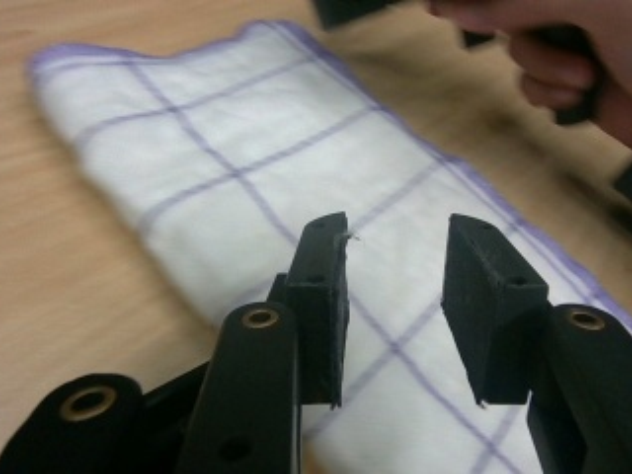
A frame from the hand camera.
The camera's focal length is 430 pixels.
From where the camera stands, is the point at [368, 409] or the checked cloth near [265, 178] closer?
The point at [368, 409]
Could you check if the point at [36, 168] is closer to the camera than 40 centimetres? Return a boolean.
True
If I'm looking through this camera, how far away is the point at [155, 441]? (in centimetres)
6.4 centimetres
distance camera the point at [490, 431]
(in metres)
0.148 metres
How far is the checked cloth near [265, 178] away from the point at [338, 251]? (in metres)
0.102 metres
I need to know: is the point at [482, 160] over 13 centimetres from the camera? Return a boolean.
True
